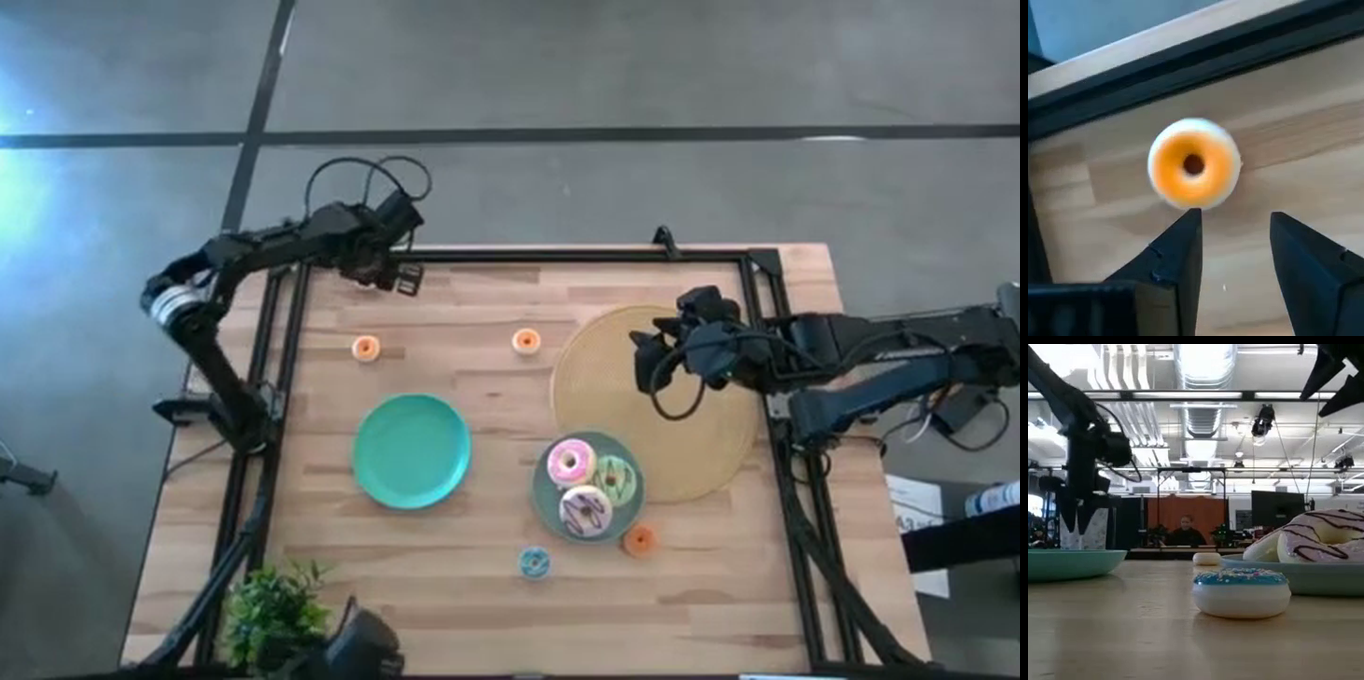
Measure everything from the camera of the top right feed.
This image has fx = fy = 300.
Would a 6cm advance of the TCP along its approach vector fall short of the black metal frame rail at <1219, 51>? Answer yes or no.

yes

